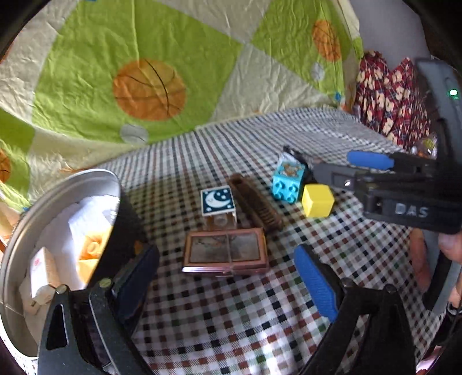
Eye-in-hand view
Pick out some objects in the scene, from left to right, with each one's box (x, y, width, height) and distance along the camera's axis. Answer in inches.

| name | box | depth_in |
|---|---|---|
| pink rectangular case | [182, 228, 87, 49] | 5.7 |
| moon picture block | [200, 185, 37, 45] | 6.5 |
| teal toy block | [272, 162, 33, 42] | 7.5 |
| yellow cube | [302, 184, 32, 33] | 6.5 |

